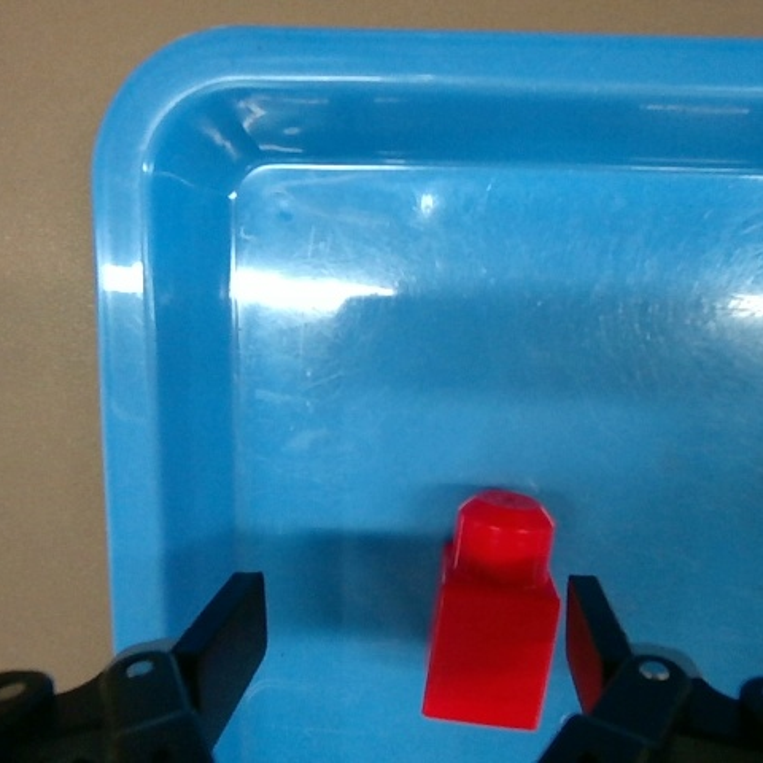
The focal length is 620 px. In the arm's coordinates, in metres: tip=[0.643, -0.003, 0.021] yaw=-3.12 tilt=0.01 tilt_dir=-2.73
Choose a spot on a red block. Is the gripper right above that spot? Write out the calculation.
Red block: pixel (491, 638)
Where the gripper would land: (418, 589)
Error right in the picture ~ 0.020 m
Error up in the picture ~ 0.000 m
Picture right, in the arm's axes = (cos(yaw), sin(yaw)) = (cos(-3.12), sin(-3.12)) = (-1.000, -0.022)
Picture up, in the arm's axes = (-sin(yaw), cos(yaw)) = (0.022, -1.000)
Move = error right * picture right + error up * picture up = 0.020 * (-1.000, -0.022) + 0.000 * (0.022, -1.000) = (-0.020, 0.000) m
Goal = tip + move = (0.643, -0.003) + (-0.020, 0.000) = (0.623, -0.003) m
Length of the move = sqrt((-0.020)**2 + 0.000**2) = 0.02000 m
Lined up (within 0.02 m)? 0.02000 >= 0.02, so no
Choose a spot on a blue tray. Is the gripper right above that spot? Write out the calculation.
Blue tray: pixel (180, 399)
Where the gripper would land: (418, 589)
Error right in the picture ~ -0.060 m
Error up in the picture ~ 0.061 m
Picture right, in the arm's axes = (cos(yaw), sin(yaw)) = (cos(-3.12), sin(-3.12)) = (-1.000, -0.022)
Picture up, in the arm's axes = (-sin(yaw), cos(yaw)) = (0.022, -1.000)
Move = error right * picture right + error up * picture up = -0.060 * (-1.000, -0.022) + 0.061 * (0.022, -1.000) = (0.061, -0.060) m
Goal = tip + move = (0.643, -0.003) + (0.061, -0.060) = (0.704, -0.063) m
Length of the move = sqrt(0.061**2 + (-0.060)**2) = 0.086 m
Lined up (within 0.02 m)? 0.086 >= 0.02, so no
